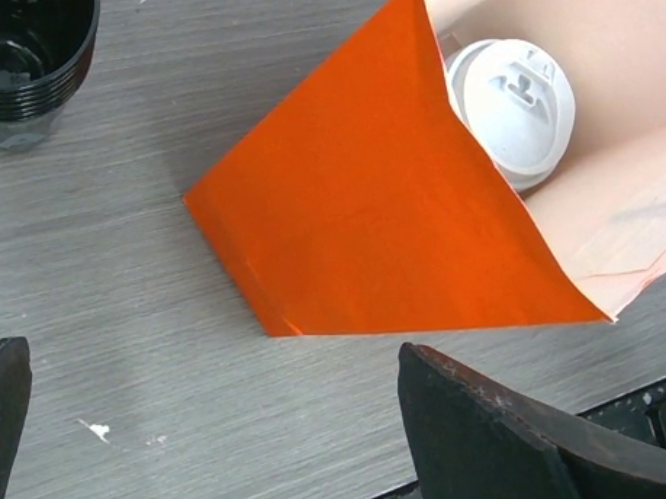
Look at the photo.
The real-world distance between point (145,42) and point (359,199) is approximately 9.7 inches.
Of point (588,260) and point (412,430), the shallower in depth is point (412,430).
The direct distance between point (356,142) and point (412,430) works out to 4.6 inches.
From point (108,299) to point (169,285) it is 1.6 inches.
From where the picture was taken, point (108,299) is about 14.7 inches away.
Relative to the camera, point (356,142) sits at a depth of 9.0 inches.
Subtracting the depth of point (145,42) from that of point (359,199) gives -6.5 inches.
